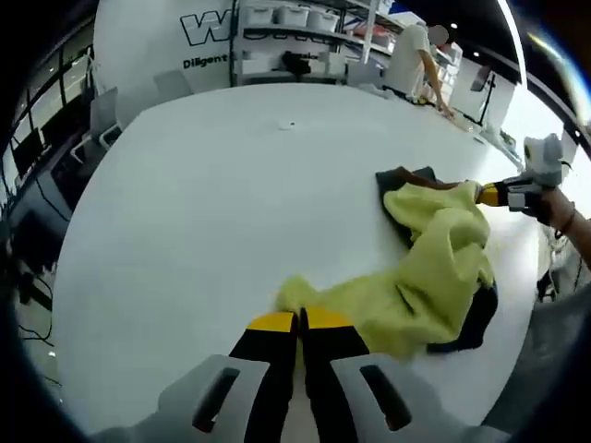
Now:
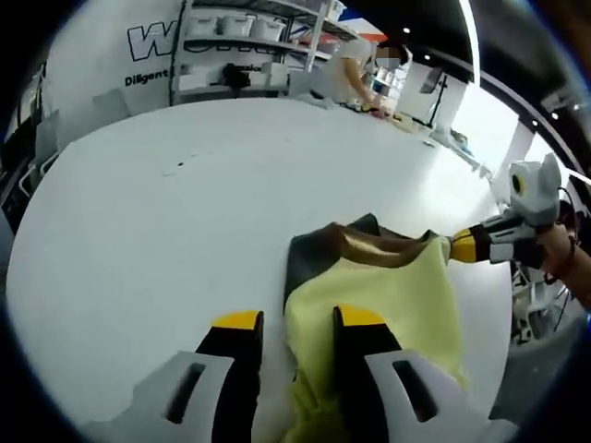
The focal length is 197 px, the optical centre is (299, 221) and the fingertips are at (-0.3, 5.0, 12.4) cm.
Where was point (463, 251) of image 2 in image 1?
[488, 197]
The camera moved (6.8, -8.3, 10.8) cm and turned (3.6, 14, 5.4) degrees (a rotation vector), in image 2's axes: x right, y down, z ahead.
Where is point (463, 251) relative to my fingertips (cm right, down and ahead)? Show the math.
Same point in image 1: (488, 197)
Lens distortion: too large to triangulate
Depth by eye ≈ 16.2 cm
Right of the camera ≈ 18.4 cm
Down from the camera ≈ 3.4 cm
Offset = (right, down, depth) - fingertips = (18.4, 3.4, 16.2) - (-0.3, 5.0, 12.4) = (18.7, -1.6, 3.8) cm
Between the fingers? no
